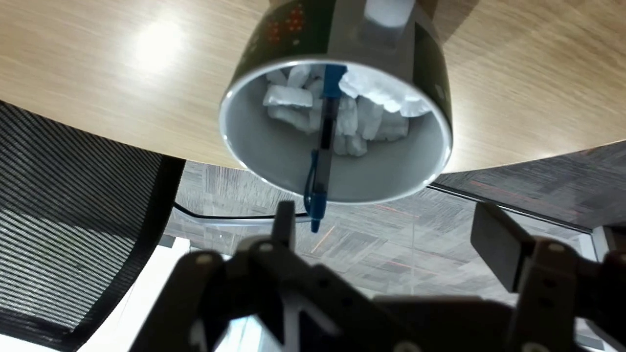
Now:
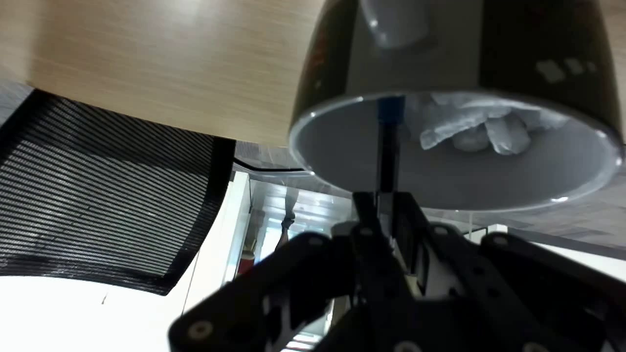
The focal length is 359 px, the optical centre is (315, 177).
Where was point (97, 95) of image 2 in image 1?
[35, 97]
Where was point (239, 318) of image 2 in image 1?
on the gripper
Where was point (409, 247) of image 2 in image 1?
on the gripper
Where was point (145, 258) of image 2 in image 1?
[56, 304]
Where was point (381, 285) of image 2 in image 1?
on the gripper
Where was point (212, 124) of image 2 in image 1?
[155, 138]
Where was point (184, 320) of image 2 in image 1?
on the gripper
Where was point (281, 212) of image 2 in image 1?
hidden
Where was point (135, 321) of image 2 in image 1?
out of view
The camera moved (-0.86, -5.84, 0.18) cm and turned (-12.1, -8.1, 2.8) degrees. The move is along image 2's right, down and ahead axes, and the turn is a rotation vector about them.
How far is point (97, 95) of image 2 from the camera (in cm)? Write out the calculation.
Match in image 1: (35, 97)
Lens distortion: small
With the camera's turn undone = (35, 97) rotated by (12.1, 8.1, -2.8) degrees = (89, 37)
Parallax in y = 37 − 95 = -58 px
Pixels from centre = 37 − 177 = -140 px
Depth = (focal length × move down − pixels from centre × move ahead) ÷ parallax = (359 × (-5.84) − (-140) × 0.18) ÷ (-58) = (-2096.56 − (-25.2)) ÷ (-58) = -2071.36 ÷ (-58) = 35.7 cm
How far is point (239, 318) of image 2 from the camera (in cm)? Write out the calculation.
Match in image 1: it moves with the camera, so can't triangulate
Depth by eye ≈ 8.7 cm
